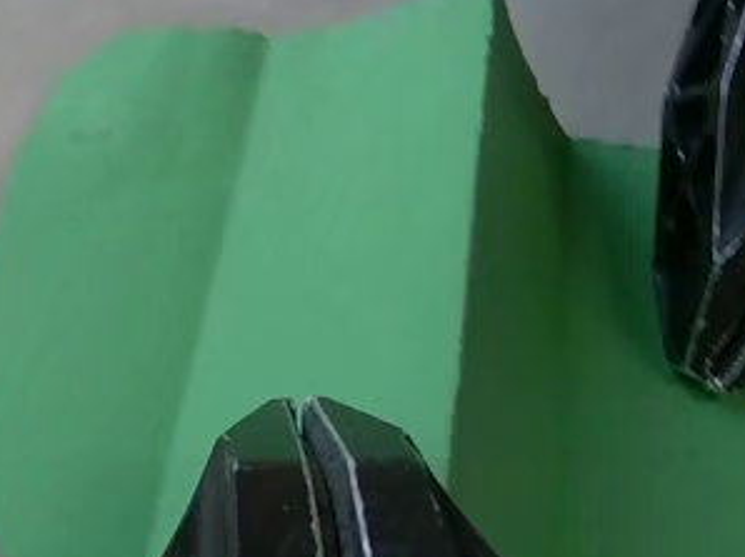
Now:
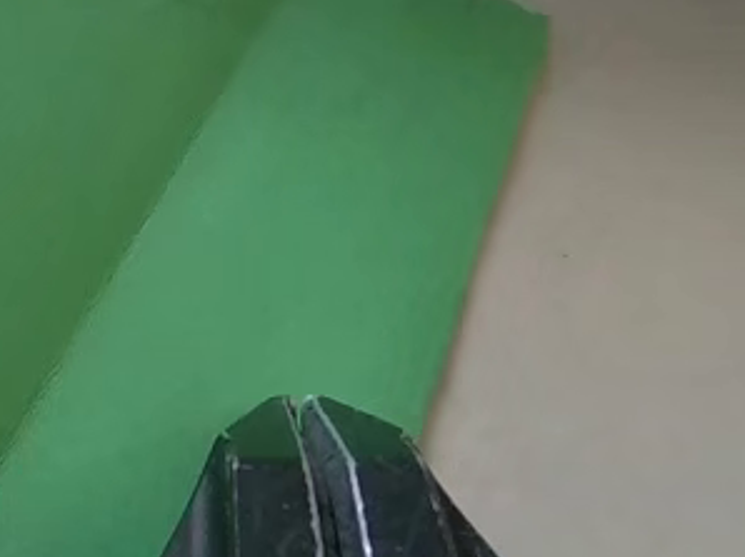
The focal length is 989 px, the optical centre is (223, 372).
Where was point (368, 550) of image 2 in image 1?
on the gripper
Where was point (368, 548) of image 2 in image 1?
on the gripper
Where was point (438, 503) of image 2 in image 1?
on the gripper
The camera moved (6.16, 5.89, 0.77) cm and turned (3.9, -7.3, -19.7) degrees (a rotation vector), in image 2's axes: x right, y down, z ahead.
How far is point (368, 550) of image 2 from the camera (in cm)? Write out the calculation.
In image 1: it moves with the camera, so can't triangulate
Depth by eye ≈ 6.7 cm
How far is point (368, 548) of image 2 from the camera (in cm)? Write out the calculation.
In image 1: it moves with the camera, so can't triangulate
Depth by eye ≈ 6.7 cm
